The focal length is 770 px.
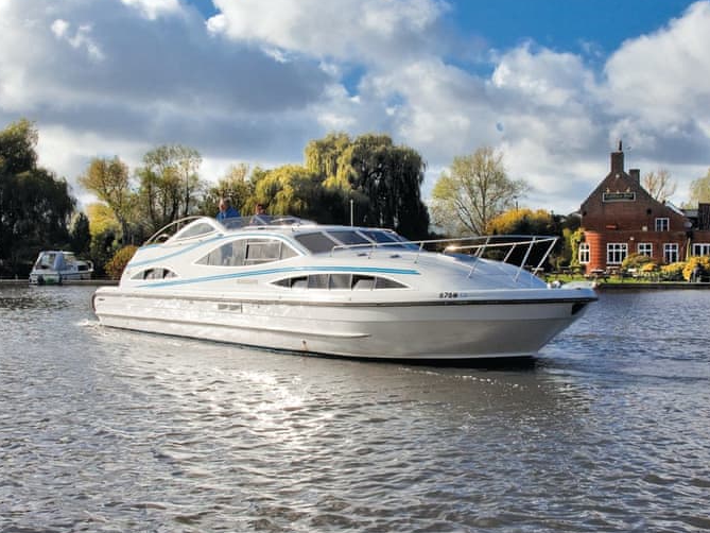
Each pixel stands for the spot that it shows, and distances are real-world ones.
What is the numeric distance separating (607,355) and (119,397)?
9359mm

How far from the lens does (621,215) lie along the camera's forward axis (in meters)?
57.9

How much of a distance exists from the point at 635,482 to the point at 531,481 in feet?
3.09

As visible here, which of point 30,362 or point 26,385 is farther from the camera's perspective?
point 30,362

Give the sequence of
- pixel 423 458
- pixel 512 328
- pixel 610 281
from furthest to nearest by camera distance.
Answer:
pixel 610 281, pixel 512 328, pixel 423 458

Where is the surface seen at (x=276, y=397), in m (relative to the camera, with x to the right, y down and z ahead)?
(-1.15, 1.92, 11.24)

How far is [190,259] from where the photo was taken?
18.7 meters

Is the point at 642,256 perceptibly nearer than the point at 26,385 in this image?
No

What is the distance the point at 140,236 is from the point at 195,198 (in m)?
5.57

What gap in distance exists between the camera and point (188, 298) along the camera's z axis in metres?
18.2

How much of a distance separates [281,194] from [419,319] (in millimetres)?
41699

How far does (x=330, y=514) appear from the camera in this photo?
632cm

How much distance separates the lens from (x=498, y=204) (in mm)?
69943

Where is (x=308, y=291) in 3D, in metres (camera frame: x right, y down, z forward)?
(-0.91, 0.49, 14.95)

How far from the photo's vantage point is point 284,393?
37.9 ft

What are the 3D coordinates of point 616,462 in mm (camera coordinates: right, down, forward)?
(2636, 1978, 7824)

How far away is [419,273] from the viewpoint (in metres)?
13.8

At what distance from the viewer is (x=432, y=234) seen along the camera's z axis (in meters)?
61.9

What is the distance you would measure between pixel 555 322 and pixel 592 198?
4743 cm

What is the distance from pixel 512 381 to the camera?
40.6ft

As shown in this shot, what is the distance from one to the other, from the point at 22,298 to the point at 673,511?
3541 cm

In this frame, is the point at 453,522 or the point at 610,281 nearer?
the point at 453,522

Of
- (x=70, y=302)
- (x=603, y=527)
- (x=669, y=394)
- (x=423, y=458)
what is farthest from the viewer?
(x=70, y=302)
